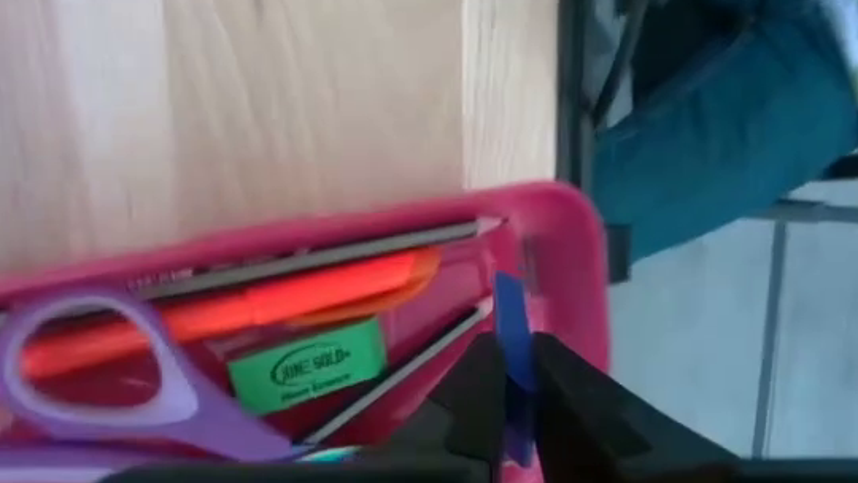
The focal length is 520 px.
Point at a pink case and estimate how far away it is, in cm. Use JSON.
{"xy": [547, 247], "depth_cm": 19.2}
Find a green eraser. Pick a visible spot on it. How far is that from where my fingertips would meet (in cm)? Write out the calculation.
Where the fingertips would meet: at (518, 358), depth ≈ 11.0 cm
Green eraser: at (296, 372), depth ≈ 16.2 cm
Forward = object depth - fingertip depth = 16.2 - 11.0 = 5.2 cm
Right of the fingertips ≈ -6.5 cm
Down from the fingertips ≈ 1.4 cm
Distance = √(forward² + right² + down²) = √(5.2² + (-6.5)² + 1.4²) = 8.4 cm
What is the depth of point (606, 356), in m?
0.188
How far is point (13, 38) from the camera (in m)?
0.125
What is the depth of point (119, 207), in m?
0.140
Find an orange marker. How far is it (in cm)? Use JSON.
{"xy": [282, 301], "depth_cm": 15.3}
